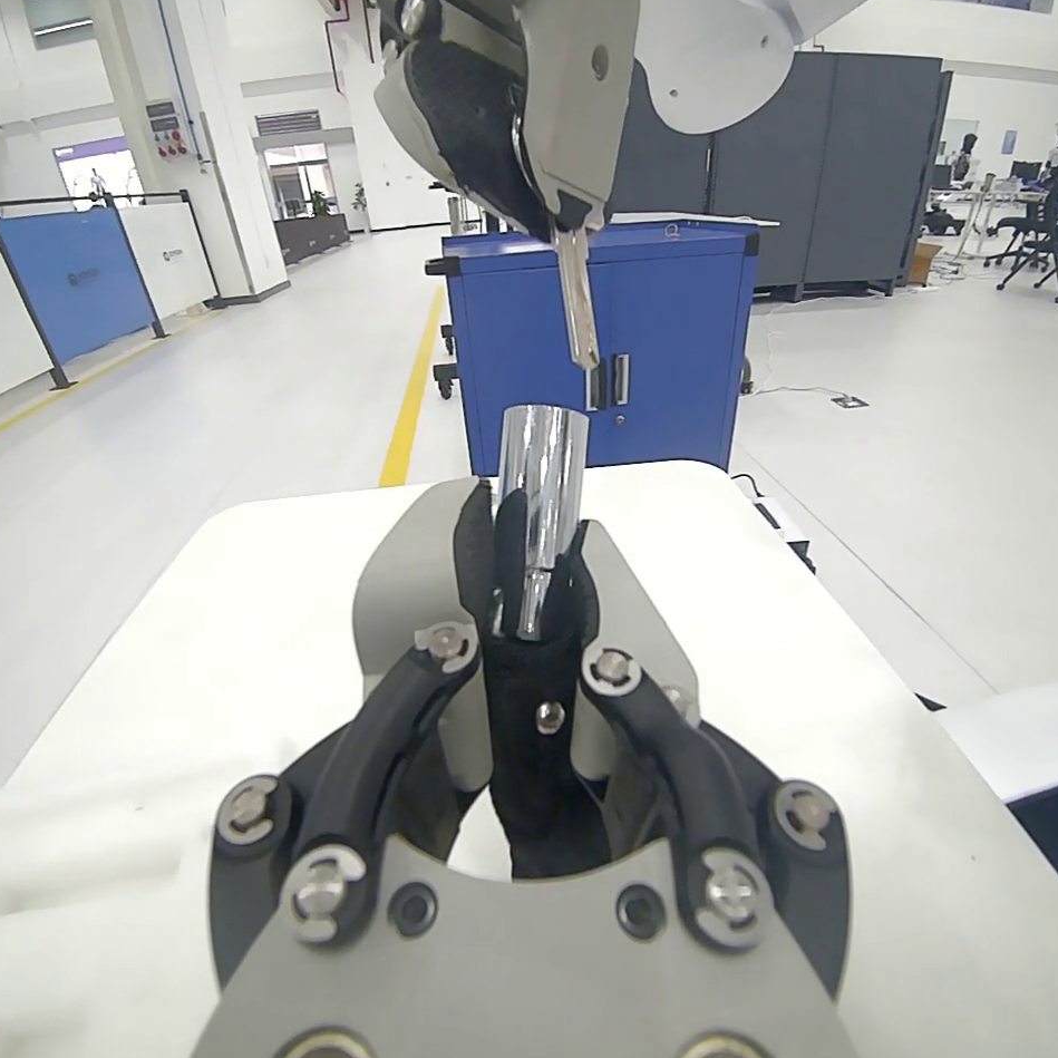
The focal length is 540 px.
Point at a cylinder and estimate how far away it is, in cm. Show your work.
Position in the image: (546, 440)
Endpoints: (525, 639), (547, 406)
Apparent size = √((547 - 525)² + (639 - 406)²) = 234 px
Actual size ≈ 4.9 cm
Depth = focal length × actual size / apparent size = 540 × 4.9 / 234 = 11.3 cm
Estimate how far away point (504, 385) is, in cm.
113.1
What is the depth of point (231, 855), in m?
0.067
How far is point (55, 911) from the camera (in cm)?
22.8
